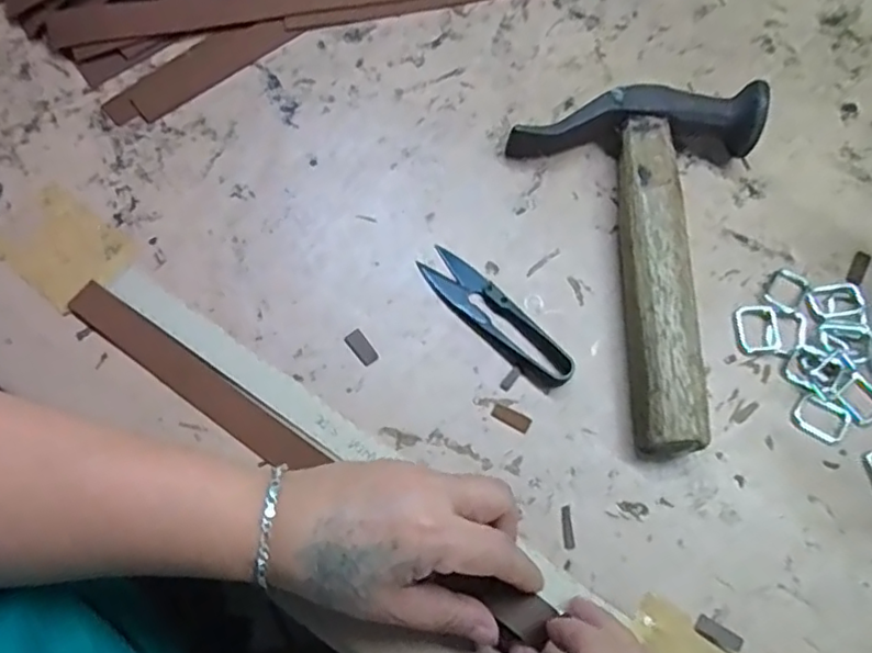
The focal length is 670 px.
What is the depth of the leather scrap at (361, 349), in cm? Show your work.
Endpoints: (350, 332), (373, 363)
True size ≈ 2.0 cm
Size in the image = √((373 − 350)² + (363 − 332)²) = 39 px
Depth = focal length × true size ÷ size in the image = 670 × 2.0 ÷ 39 = 34.4 cm
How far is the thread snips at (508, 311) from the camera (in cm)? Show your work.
Endpoints: (417, 261), (557, 386)
True size ≈ 9.9 cm
Size in the image = √((557 − 417)² + (386 − 261)²) = 188 px
Depth = focal length × true size ÷ size in the image = 670 × 9.9 ÷ 188 = 35.3 cm
